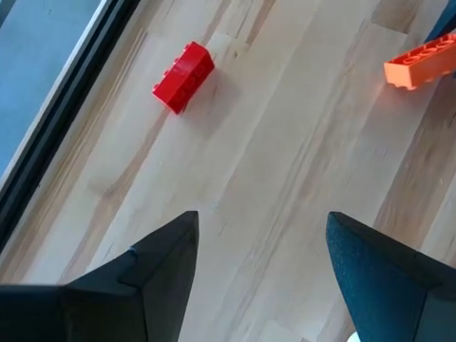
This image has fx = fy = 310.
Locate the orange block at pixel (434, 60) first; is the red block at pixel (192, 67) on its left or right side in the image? left
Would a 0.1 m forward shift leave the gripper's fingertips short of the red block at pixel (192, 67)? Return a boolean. true
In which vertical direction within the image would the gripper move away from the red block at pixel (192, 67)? down
